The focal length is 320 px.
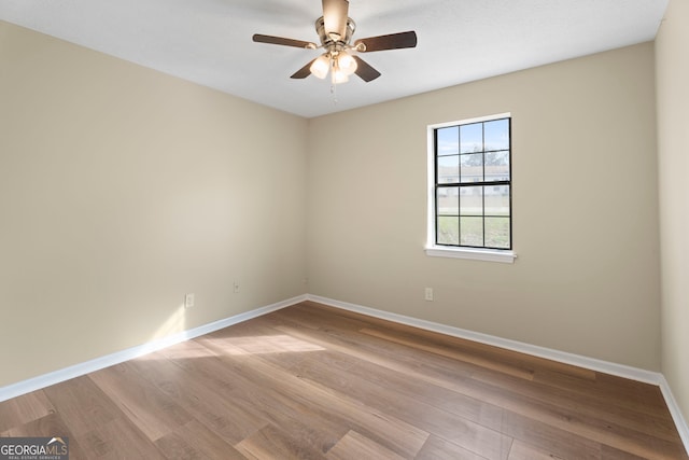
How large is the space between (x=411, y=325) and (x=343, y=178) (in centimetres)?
196

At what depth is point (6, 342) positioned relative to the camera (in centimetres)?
213

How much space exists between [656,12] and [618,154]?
91 centimetres

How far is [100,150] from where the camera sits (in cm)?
252

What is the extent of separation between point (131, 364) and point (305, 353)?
142 cm

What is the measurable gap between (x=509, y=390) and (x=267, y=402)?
5.58 feet

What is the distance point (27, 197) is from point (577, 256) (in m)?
4.17

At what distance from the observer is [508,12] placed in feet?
6.49

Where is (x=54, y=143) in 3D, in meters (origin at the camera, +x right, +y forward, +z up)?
(-2.12, 2.30, 0.63)

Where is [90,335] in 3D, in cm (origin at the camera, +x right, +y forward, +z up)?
(-201, 250, -84)

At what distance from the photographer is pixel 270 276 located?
3967 millimetres

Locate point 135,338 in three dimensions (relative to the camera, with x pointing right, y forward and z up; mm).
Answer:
(-1820, 2742, -945)

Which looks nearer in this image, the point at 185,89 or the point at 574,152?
the point at 574,152

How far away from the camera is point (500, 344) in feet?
9.72

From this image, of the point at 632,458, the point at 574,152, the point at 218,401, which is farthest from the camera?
the point at 574,152

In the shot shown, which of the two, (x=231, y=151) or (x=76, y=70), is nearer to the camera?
(x=76, y=70)

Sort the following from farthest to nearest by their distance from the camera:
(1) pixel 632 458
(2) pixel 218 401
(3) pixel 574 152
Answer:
(3) pixel 574 152 > (2) pixel 218 401 > (1) pixel 632 458

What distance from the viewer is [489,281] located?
302cm

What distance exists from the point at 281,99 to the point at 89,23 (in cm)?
176

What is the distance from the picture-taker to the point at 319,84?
3125 millimetres

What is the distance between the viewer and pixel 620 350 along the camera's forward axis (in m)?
2.44

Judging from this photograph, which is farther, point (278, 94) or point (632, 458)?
point (278, 94)

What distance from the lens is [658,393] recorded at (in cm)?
219
